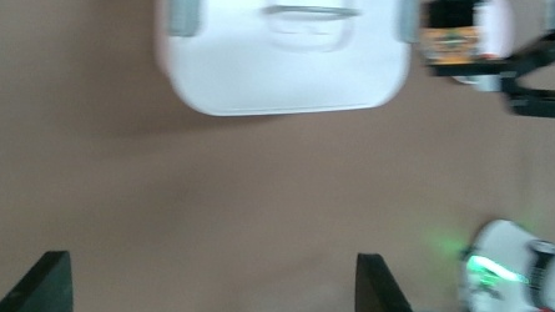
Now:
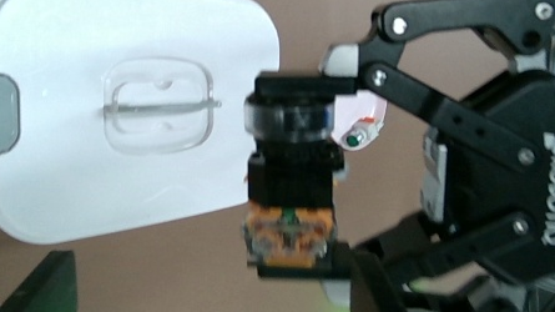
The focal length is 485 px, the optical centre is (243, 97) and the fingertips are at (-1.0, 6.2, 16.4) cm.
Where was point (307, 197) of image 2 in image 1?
[466, 19]
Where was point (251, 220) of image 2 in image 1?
[426, 37]
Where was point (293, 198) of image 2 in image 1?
[456, 19]
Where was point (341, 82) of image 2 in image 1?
out of view
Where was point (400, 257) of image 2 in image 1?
[527, 55]
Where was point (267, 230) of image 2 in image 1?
[435, 42]
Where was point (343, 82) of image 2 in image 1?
out of view
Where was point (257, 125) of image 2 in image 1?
out of view
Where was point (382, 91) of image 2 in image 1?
out of view
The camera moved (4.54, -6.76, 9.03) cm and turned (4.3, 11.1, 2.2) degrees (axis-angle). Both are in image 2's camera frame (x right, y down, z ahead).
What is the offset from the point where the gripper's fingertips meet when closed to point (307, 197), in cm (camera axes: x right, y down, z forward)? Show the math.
Same point in image 1: (466, 19)
Lens distortion: small
With the camera's turn undone = (466, 19) rotated by (-4.3, -11.1, -2.2) degrees = (357, 54)
Disparity in y = 54 - 197 = -143 px
Pixels from centre = 54 - 97 = -43 px
Depth = (focal length * move down - pixels from centre * move ahead) / disparity = (485 * (-6.76) - (-43) * 9.03) / (-143) = (-3278.6 - (-388.29)) / (-143) = -2890.31 / (-143) = 20.2 cm
Right of the camera = (x - centre x) * depth / focal length = (307 - 243) * 20.2 / 485 = 2.7 cm
Down from the camera = (y - centre y) * depth / focal length = (197 - 97) * 20.2 / 485 = 4.2 cm
Offset = (right, down, depth) - fingertips = (2.7, 4.2, 20.2) - (-1.0, 6.2, 16.4) = (3.7, -2.0, 3.8) cm
Would closing now pinch that exact spot? no
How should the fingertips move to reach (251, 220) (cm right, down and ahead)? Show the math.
Same point in image 1: (426, 37)
Lens distortion: small
With the camera's turn undone = (426, 37) rotated by (-4.3, -11.1, -2.2) degrees = (322, 71)
Disparity in y = 71 - 220 = -149 px
Pixels from centre = 71 - 97 = -26 px
Depth = (focal length * move down - pixels from centre * move ahead) / disparity = (485 * (-6.76) - (-26) * 9.03) / (-149) = (-3278.6 - (-234.78)) / (-149) = -3043.82 / (-149) = 20.4 cm
Right of the camera = (x - centre x) * depth / focal length = (251 - 243) * 20.4 / 485 = 0.3 cm
Down from the camera = (y - centre y) * depth / focal length = (220 - 97) * 20.4 / 485 = 5.2 cm
Offset = (right, down, depth) - fingertips = (0.3, 5.2, 20.4) - (-1.0, 6.2, 16.4) = (1.3, -1.0, 4.0) cm
Would closing now pinch that exact spot? no
